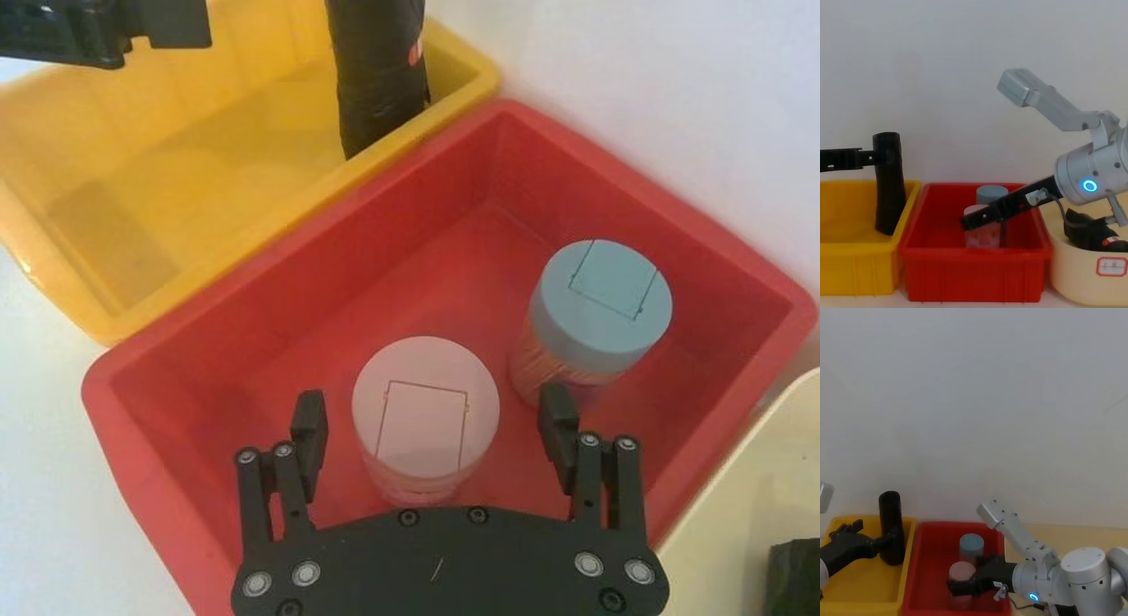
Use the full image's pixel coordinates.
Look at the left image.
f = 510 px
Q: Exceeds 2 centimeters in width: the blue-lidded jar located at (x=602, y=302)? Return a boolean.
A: true
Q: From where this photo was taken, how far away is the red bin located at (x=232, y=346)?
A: about 22.8 centimeters
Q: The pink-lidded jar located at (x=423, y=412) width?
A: about 4.8 centimeters
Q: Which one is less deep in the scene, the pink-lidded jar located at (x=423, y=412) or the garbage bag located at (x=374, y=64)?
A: the pink-lidded jar
